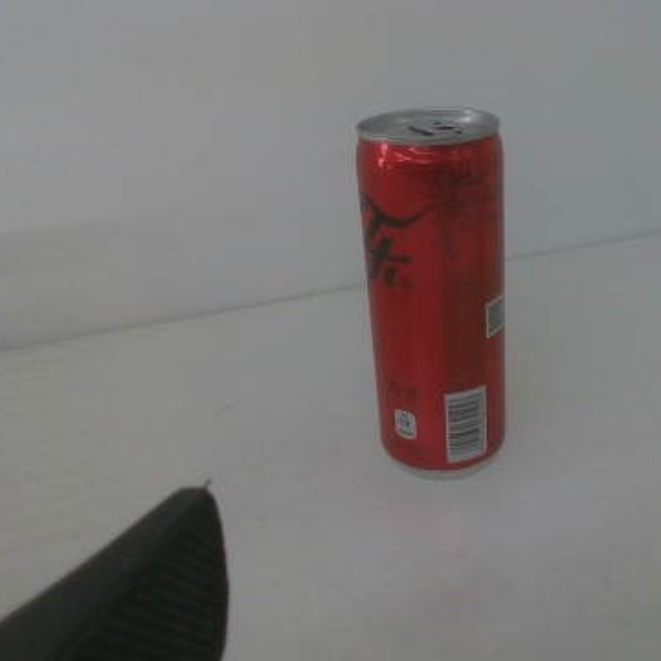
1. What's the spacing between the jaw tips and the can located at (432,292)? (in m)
0.193
